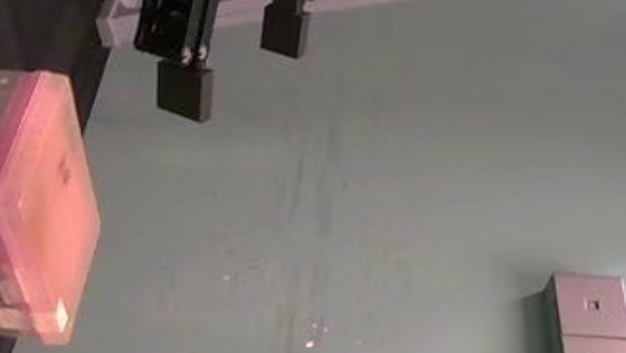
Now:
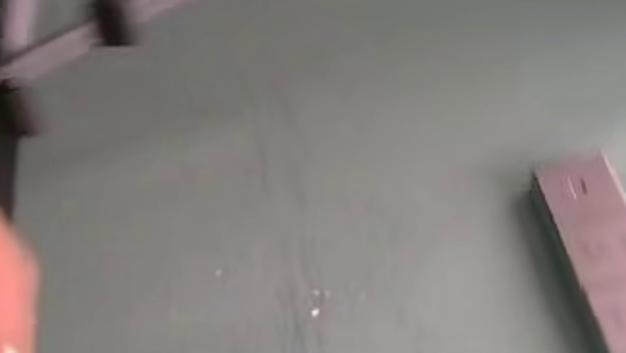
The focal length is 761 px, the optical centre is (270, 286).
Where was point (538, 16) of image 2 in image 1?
[594, 130]
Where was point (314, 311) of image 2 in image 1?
[309, 343]
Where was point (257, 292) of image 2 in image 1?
[259, 307]
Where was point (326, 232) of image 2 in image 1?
[341, 270]
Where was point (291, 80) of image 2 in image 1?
[347, 114]
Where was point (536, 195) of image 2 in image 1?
[549, 300]
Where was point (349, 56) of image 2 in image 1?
[408, 110]
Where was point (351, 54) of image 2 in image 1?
[411, 109]
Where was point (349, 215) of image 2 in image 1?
[368, 261]
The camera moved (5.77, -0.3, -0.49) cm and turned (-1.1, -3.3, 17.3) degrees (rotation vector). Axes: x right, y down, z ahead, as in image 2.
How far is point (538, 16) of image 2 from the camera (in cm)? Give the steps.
Match in image 1: (594, 130)
Lens distortion: small
With the camera's turn undone = (594, 130) rotated by (1.1, 3.3, -17.3) degrees = (582, 12)
Parallax in x = 582 - 538 = 44 px
Pixels from centre = 582 - 270 = 312 px
Depth = (focal length * move right - pixels from centre * move ahead) / parallax = (761 * 5.77 - 312 * (-0.49)) / 44 = (4390.97 - (-152.88)) / 44 = 4543.85 / 44 = 103.3 cm
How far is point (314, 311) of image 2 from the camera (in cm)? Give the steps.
Match in image 1: (309, 343)
Lens distortion: small
With the camera's turn undone = (309, 343) rotated by (1.1, 3.3, -17.3) degrees = (365, 308)
Parallax in x = 365 - 314 = 51 px
Pixels from centre = 365 - 270 = 95 px
Depth = (focal length * move right - pixels from centre * move ahead) / parallax = (761 * 5.77 - 95 * (-0.49)) / 51 = (4390.97 - (-46.55)) / 51 = 4437.52 / 51 = 87.0 cm
